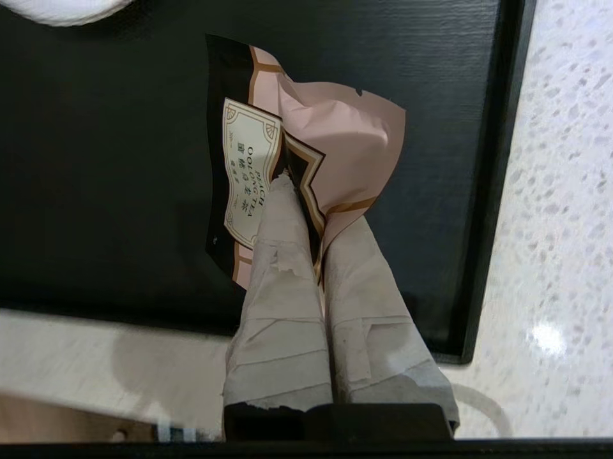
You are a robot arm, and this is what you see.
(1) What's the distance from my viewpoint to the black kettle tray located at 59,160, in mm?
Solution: 167 millimetres
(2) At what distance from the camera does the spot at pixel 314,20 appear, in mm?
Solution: 145 millimetres
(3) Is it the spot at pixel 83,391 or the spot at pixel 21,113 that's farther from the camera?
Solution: the spot at pixel 83,391
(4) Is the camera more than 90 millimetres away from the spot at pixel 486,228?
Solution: yes
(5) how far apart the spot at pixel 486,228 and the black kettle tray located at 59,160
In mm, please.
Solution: 175 millimetres
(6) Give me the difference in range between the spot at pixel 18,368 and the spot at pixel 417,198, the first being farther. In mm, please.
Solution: 49 millimetres
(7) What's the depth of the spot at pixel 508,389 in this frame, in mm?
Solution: 189 millimetres
